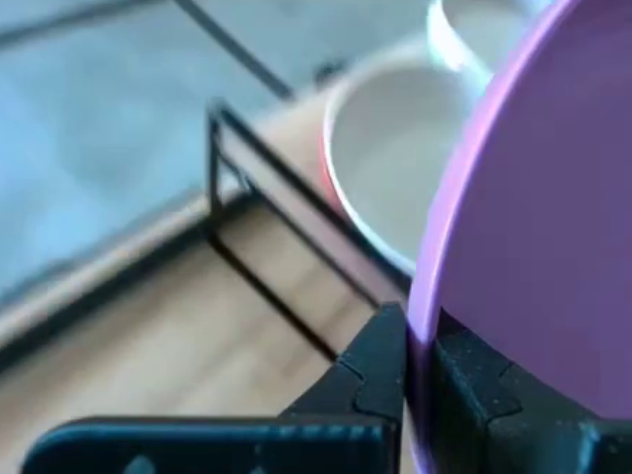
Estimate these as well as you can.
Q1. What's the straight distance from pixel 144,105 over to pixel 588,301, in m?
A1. 1.743

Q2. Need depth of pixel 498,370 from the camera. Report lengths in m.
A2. 0.069

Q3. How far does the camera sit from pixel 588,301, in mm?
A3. 128

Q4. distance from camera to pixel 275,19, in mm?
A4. 2113

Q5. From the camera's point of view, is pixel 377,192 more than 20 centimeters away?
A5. yep

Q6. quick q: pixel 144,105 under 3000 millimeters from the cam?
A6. yep

